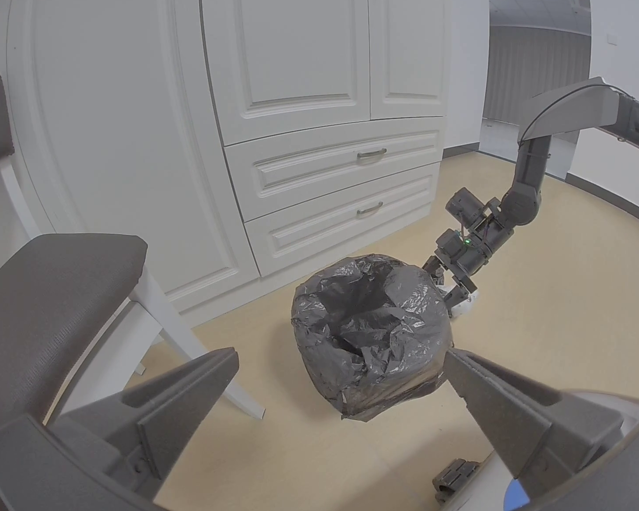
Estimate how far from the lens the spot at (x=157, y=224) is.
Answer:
The depth is 43.0cm.
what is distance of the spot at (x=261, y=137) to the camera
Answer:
45.0cm or so.
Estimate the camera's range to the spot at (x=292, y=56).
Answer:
Its depth is about 38.0cm.
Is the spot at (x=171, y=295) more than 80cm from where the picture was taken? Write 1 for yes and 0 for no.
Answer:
0
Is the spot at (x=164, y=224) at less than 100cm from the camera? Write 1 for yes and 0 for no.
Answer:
1
